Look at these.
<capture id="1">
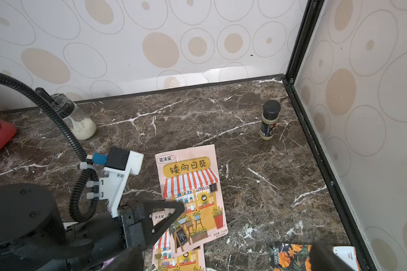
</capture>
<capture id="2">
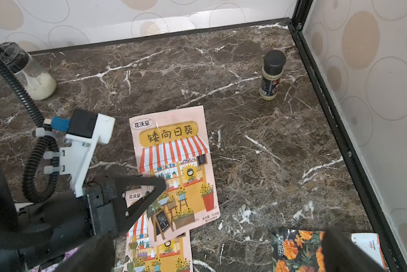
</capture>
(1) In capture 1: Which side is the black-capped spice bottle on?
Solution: Right
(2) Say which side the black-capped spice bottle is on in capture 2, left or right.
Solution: Right
